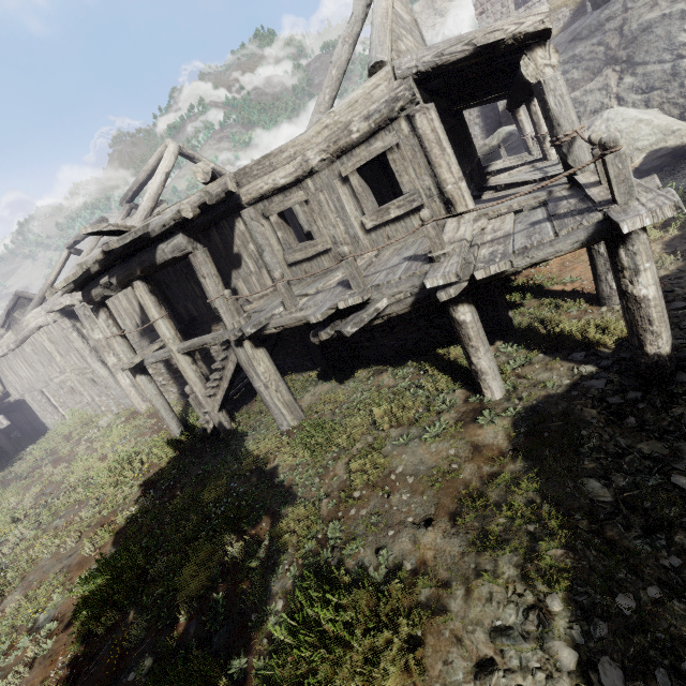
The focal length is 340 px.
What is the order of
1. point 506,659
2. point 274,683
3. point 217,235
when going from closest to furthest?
point 506,659 < point 274,683 < point 217,235

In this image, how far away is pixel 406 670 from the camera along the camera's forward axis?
3371 mm

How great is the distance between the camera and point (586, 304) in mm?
7035

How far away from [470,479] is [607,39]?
1727 centimetres

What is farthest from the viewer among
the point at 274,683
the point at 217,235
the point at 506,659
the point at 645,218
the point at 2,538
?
the point at 2,538

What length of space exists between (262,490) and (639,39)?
18.4 metres

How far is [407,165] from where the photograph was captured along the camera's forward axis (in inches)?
270

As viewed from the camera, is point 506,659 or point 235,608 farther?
point 235,608

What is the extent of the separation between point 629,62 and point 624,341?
13.0 metres

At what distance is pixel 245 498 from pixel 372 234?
6229 mm

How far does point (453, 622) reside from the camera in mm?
3570

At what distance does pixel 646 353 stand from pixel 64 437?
22.4 meters

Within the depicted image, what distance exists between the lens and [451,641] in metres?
3.44

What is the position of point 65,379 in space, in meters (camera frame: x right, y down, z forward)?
(-14.24, 1.90, 17.62)

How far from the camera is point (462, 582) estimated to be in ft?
12.6

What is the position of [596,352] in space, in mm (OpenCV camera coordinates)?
(4264, 153, 5770)

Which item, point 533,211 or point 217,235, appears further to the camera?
point 217,235

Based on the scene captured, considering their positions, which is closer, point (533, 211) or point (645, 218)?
point (645, 218)

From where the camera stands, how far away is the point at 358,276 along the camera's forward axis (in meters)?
5.94

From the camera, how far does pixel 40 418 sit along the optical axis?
2156 centimetres

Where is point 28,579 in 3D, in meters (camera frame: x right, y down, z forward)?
(-7.62, 5.73, 8.31)

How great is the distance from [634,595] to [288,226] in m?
8.83

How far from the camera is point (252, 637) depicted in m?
4.41
